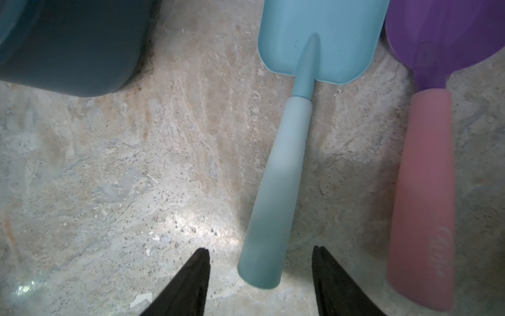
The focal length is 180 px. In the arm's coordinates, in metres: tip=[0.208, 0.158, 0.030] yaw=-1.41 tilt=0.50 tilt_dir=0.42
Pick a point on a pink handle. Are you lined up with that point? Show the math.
Pink handle: at (419, 272)
Spot straight below the gripper: (257, 257)
Offset right in the picture ≈ 0.077 m
Offset up in the picture ≈ 0.001 m
Picture right, in the arm's axes = (cos(yaw), sin(yaw)) = (cos(-1.41), sin(-1.41)) = (0.160, -0.987)
Picture up, in the arm's axes = (-sin(yaw), cos(yaw)) = (0.987, 0.160)
Move = offset right × picture right + offset up × picture up = 0.077 × (0.160, -0.987) + 0.001 × (0.987, 0.160) = (0.013, -0.076) m
Goal = tip + move = (0.208, 0.158) + (0.013, -0.076) = (0.221, 0.082) m
Distance to move = √(0.013² + (-0.076)²) = 0.077 m
Lined up (within 0.02 m)? 0.077 ≥ 0.02, so no
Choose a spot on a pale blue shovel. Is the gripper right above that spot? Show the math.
Pale blue shovel: at (318, 38)
Spot straight below the gripper: (257, 257)
Offset right in the picture ≈ 0.036 m
Offset up in the picture ≈ 0.121 m
Picture right, in the arm's axes = (cos(yaw), sin(yaw)) = (cos(-1.41), sin(-1.41)) = (0.160, -0.987)
Picture up, in the arm's axes = (-sin(yaw), cos(yaw)) = (0.987, 0.160)
Move = offset right × picture right + offset up × picture up = 0.036 × (0.160, -0.987) + 0.121 × (0.987, 0.160) = (0.125, -0.016) m
Goal = tip + move = (0.208, 0.158) + (0.125, -0.016) = (0.333, 0.142) m
Distance to move = √(0.125² + (-0.016)²) = 0.126 m
Lined up (within 0.02 m)? 0.126 ≥ 0.02, so no
